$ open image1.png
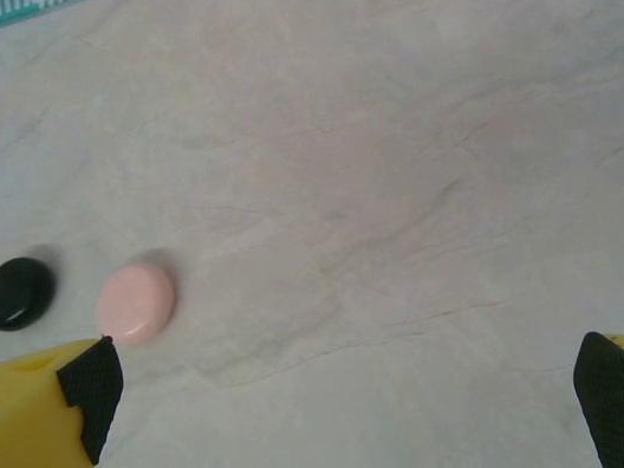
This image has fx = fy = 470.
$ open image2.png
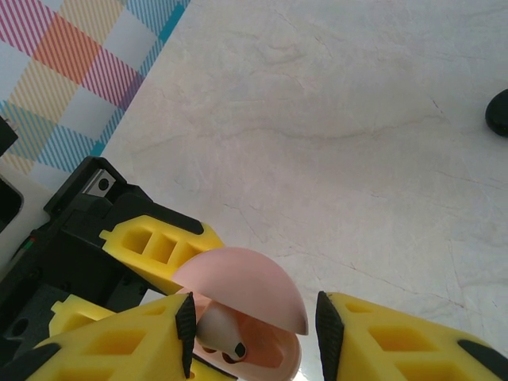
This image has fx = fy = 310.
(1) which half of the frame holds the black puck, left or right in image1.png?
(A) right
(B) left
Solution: B
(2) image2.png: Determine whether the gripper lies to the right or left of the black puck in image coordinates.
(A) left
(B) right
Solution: A
